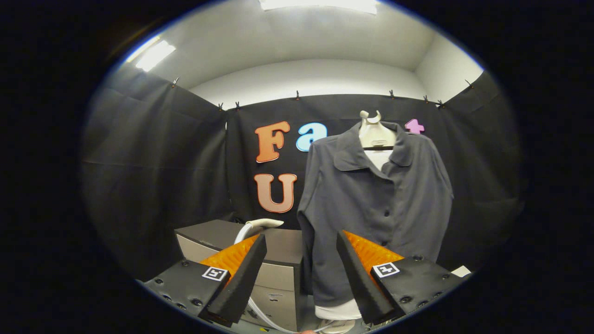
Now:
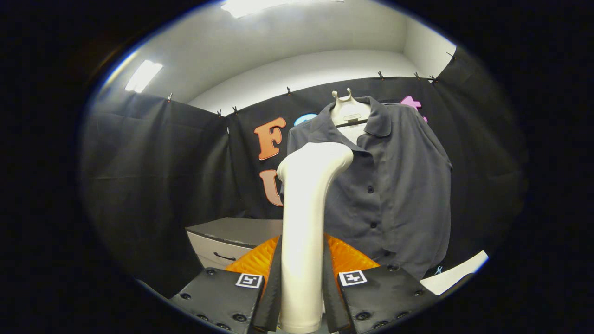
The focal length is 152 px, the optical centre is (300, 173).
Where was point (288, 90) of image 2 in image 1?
[297, 94]
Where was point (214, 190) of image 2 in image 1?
[204, 188]
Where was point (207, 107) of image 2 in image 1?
[208, 98]
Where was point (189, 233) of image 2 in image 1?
[179, 236]
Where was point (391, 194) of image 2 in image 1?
[403, 218]
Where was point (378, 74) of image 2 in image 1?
[390, 92]
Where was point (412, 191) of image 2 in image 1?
[419, 216]
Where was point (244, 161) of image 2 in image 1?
[239, 161]
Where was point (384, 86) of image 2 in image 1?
[393, 106]
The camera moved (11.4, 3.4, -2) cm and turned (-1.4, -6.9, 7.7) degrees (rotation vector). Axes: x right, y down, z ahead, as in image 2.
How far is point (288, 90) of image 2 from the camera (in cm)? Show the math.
Match in image 1: (297, 94)
Lens distortion: too large to triangulate
Estimated depth ~ 114.7 cm
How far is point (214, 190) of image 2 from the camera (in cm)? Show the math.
Match in image 1: (204, 188)
Lens distortion: too large to triangulate
Estimated depth ~ 104.0 cm
